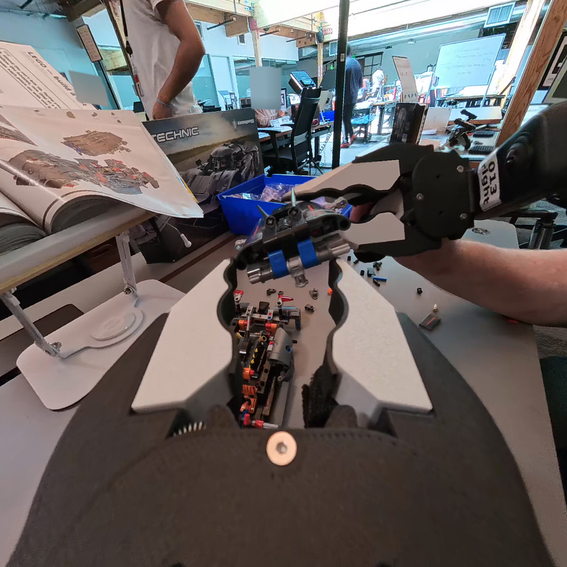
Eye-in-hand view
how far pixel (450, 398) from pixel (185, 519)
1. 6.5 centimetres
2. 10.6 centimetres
1
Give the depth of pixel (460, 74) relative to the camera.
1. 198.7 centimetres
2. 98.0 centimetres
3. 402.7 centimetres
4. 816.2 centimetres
3
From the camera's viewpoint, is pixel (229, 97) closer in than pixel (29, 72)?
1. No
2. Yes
1
